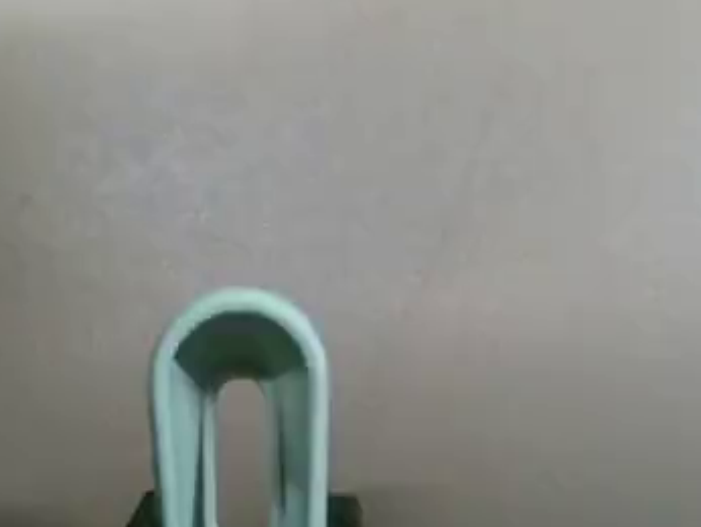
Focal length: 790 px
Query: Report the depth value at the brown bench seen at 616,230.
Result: 249 mm
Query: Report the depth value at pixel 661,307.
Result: 243 mm
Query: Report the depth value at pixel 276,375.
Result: 138 mm
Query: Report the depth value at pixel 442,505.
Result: 225 mm
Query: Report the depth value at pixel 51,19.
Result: 261 mm
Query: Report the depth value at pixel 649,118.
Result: 260 mm
